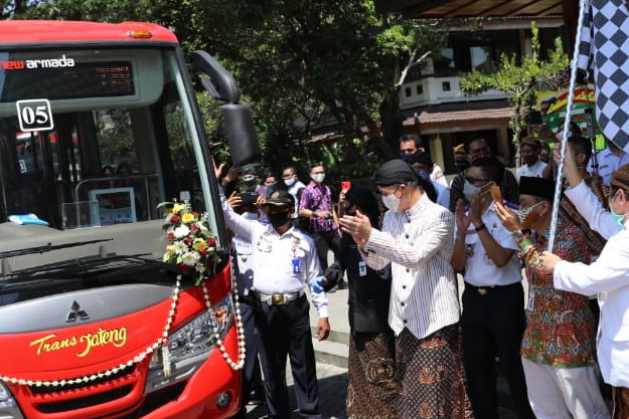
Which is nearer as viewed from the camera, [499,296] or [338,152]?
[499,296]

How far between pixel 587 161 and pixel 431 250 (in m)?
1.15

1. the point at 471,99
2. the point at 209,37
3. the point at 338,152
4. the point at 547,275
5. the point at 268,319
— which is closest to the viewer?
the point at 547,275

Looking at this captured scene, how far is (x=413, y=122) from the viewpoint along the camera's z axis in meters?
29.9

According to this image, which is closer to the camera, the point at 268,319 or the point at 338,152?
the point at 268,319

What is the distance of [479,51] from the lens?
31615mm

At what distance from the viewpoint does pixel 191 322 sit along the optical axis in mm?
5700

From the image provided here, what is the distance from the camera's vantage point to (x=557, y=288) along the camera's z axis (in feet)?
15.3

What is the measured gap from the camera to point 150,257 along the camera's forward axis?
5.66 metres

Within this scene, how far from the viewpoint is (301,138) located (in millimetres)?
26774

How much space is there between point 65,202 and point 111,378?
1.16m

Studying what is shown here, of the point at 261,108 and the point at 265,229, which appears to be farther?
the point at 261,108

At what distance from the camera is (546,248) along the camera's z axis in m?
4.89

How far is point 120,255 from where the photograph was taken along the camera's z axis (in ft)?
18.3

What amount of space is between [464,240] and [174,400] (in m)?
2.07

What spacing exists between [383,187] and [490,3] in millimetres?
5650

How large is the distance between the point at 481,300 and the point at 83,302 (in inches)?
96.4

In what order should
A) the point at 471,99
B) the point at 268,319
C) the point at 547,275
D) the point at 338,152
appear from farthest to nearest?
1. the point at 471,99
2. the point at 338,152
3. the point at 268,319
4. the point at 547,275

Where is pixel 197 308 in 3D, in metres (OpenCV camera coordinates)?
(-0.74, 0.63, 5.73)

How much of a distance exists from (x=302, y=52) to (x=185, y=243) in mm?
16472

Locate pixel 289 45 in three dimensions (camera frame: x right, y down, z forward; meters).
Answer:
(-0.61, -3.97, 21.65)

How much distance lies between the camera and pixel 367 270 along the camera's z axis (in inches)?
256

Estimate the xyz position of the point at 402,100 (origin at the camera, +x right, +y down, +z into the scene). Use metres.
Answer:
(3.16, -3.93, 32.46)
